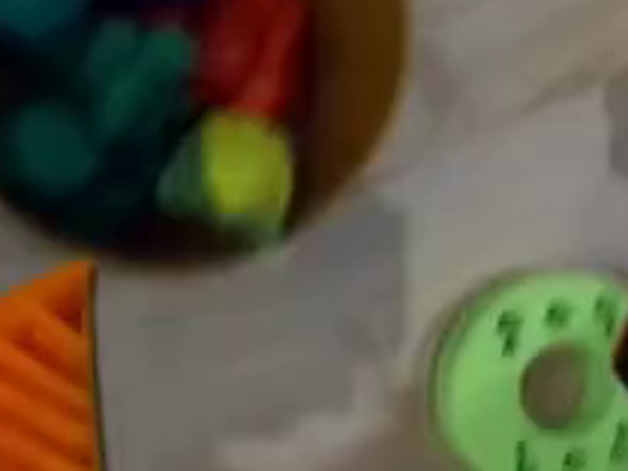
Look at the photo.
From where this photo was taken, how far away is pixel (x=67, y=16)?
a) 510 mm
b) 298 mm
b)
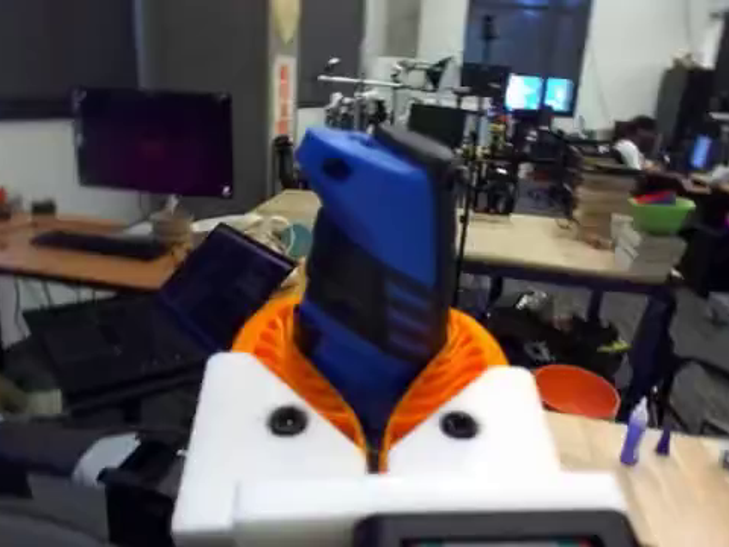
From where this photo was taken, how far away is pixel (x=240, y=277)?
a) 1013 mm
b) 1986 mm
a)
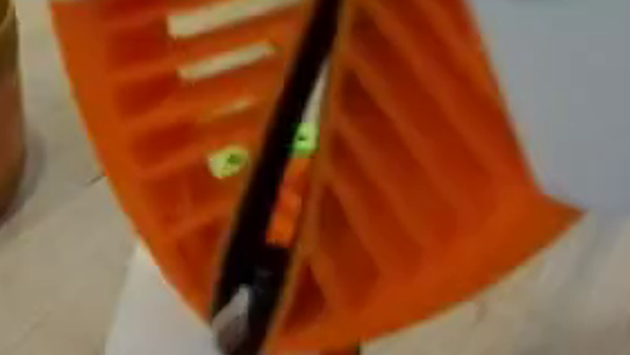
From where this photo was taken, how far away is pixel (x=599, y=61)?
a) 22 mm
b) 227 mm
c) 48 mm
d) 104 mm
d)
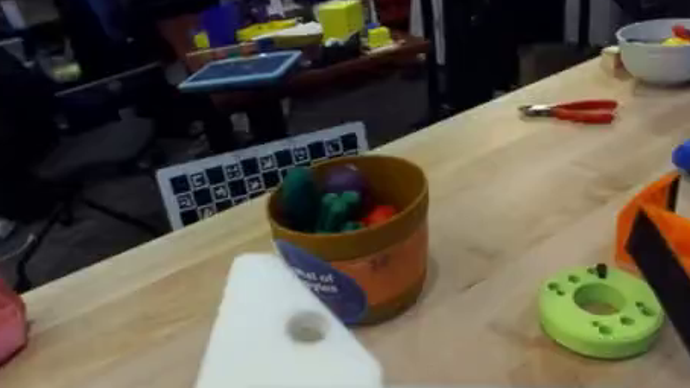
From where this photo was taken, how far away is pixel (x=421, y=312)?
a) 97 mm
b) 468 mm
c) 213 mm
b)
